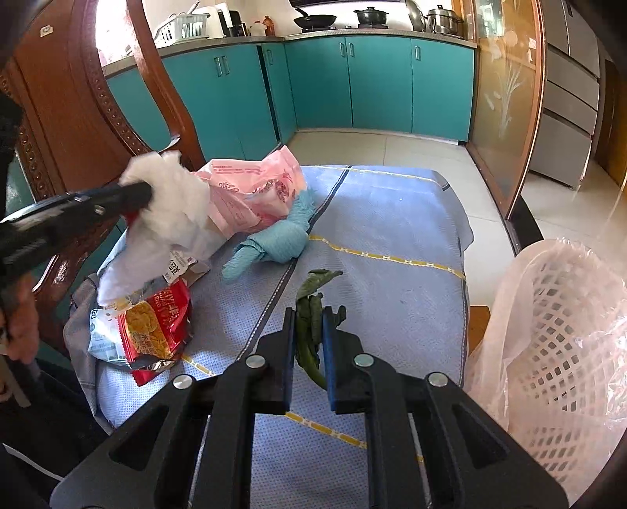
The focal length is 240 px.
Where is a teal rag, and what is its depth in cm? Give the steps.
Location: (274, 243)
Edge pixels: (264, 229), (290, 260)
Size in pixels = sqrt((290 - 264)**2 + (260 - 229)**2) = 40 px
Physical size ~ 3.8 cm
Depth = focal length * physical size / size in pixels = 240 * 3.8 / 40 = 22.8 cm
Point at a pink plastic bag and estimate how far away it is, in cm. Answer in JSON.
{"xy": [255, 188], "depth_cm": 22.7}
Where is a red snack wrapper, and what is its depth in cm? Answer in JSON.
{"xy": [155, 329], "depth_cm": 16.9}
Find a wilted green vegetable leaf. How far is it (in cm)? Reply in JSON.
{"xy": [309, 301], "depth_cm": 12.1}
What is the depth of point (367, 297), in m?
0.191
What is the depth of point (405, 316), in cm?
17.3
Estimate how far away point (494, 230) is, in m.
0.796
